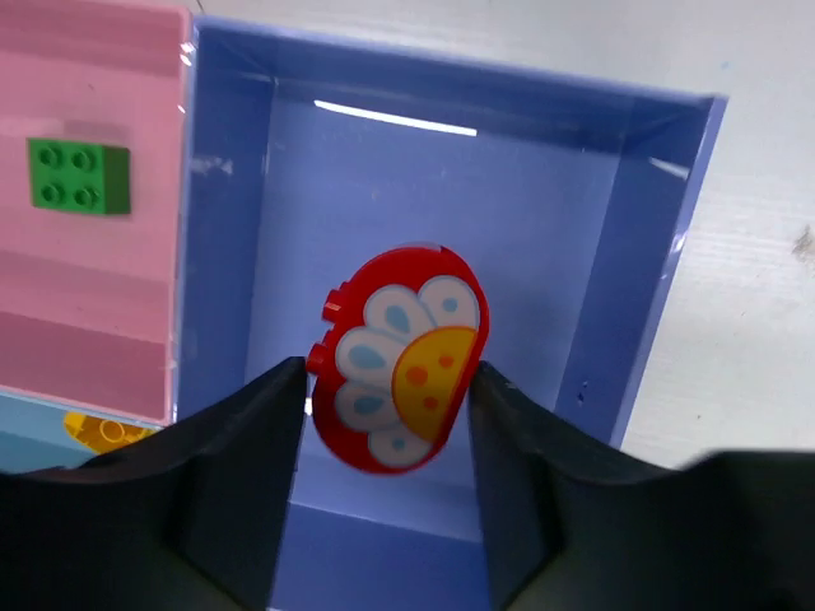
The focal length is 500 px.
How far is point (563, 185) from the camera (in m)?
0.22
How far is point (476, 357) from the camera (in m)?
0.13
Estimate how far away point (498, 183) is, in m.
0.22
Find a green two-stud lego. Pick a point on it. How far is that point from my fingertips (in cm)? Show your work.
Where the fingertips would meet: pixel (384, 370), depth ≈ 14.9 cm
Green two-stud lego: pixel (78, 177), depth ≈ 22.3 cm
Forward = object depth - fingertip depth = 22.3 - 14.9 = 7.4 cm
Right of the fingertips ≈ -14.2 cm
Down from the fingertips ≈ -7.9 cm
Distance = √(forward² + right² + down²) = √(7.4² + (-14.2)² + (-7.9)²) = 17.9 cm
